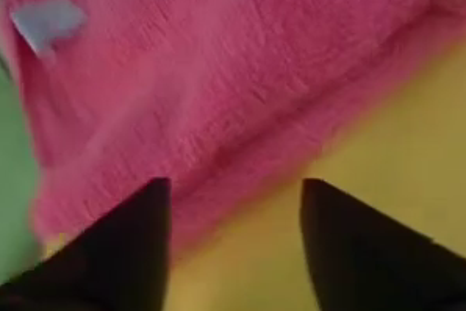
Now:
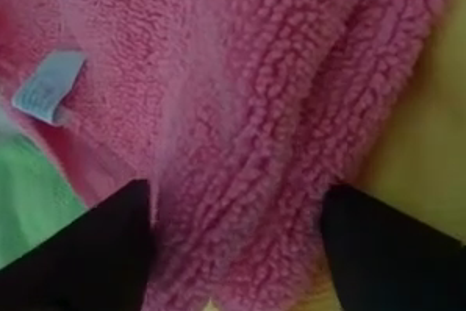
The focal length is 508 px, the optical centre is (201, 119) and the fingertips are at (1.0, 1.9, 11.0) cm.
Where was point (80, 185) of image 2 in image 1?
[30, 107]
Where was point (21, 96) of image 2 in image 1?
[22, 15]
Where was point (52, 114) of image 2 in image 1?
[38, 44]
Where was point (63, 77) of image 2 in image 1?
[60, 21]
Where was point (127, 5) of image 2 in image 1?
[143, 8]
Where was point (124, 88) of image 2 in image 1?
[105, 61]
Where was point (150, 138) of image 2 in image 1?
[104, 109]
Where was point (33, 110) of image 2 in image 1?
[26, 32]
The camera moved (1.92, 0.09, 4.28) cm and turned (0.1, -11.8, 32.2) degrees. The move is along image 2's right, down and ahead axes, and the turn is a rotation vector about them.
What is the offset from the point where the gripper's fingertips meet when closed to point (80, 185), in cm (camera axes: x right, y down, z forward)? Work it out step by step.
In image 1: (30, 107)
Lens distortion: small
Without the rotation = (30, 107) rotated by (-0.1, 11.8, -32.2) degrees = (154, 169)
Shift in x = 154 − 80 = 74 px
Pixels from centre = 154 − 201 = -47 px
Depth = (focal length × move right − pixels from centre × move ahead) / shift = (508 × 1.92 − (-47) × 4.28) / 74 = (975.36 − (-201.16)) / 74 = 1176.52 / 74 = 15.9 cm
Right of the camera = (x − centre x) × depth / focal length = (80 − 201) × 15.9 / 508 = -3.8 cm
Down from the camera = (y − centre y) × depth / focal length = (185 − 119) × 15.9 / 508 = 2.1 cm
Offset = (right, down, depth) − fingertips = (-3.8, 2.1, 15.9) − (1.0, 1.9, 11.0) = (-4.8, 0.2, 4.9) cm
Would closing now pinch that exact spot? no
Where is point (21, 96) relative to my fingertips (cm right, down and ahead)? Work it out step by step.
In image 1: (22, 15)
Lens distortion: small
Without the rotation = (22, 15) rotated by (-0.1, 11.8, -32.2) degrees = (103, 99)
Shift in x = 103 − 21 = 82 px
Pixels from centre = 103 − 201 = -98 px
Depth = (focal length × move right − pixels from centre × move ahead) / shift = (508 × 1.92 − (-98) × 4.28) / 82 = (975.36 − (-419.44)) / 82 = 1394.8 / 82 = 17.0 cm
Right of the camera = (x − centre x) × depth / focal length = (21 − 201) × 17.0 / 508 = -6.0 cm
Down from the camera = (y − centre y) × depth / focal length = (96 − 119) × 17.0 / 508 = -0.8 cm
Offset = (right, down, depth) − fingertips = (-6.0, -0.8, 17.0) − (1.0, 1.9, 11.0) = (-7.0, -2.7, 6.0) cm
Would closing now pinch that exact spot? no
